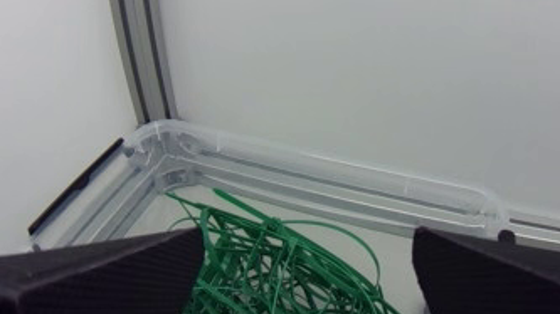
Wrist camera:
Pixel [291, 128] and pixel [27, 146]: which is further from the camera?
pixel [291, 128]
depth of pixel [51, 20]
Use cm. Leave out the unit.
30.9
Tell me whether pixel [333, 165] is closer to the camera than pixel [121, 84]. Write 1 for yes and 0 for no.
1
